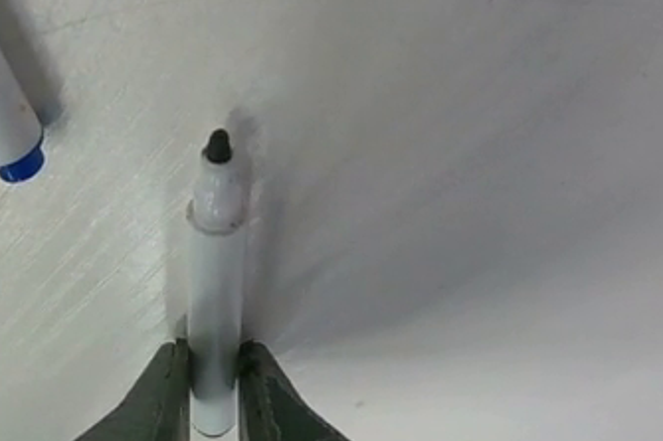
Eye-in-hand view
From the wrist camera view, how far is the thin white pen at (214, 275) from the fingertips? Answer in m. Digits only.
0.032
